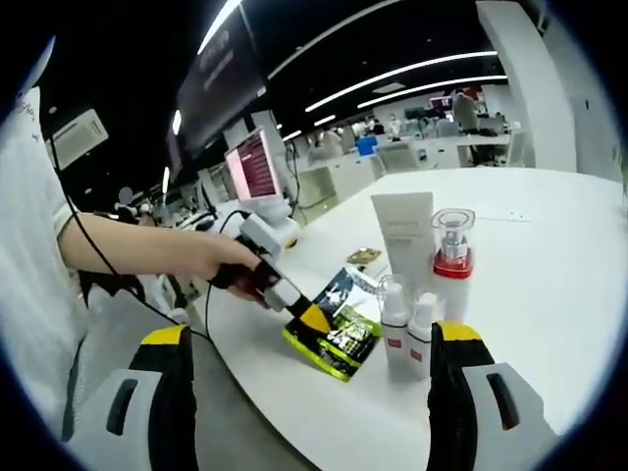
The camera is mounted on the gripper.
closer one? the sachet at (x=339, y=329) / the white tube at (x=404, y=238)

the white tube

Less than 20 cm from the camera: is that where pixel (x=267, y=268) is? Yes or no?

no

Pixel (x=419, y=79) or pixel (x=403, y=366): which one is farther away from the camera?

pixel (x=419, y=79)

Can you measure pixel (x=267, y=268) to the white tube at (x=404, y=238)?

about 16.5 cm

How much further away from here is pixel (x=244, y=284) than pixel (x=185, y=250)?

about 4.7 cm

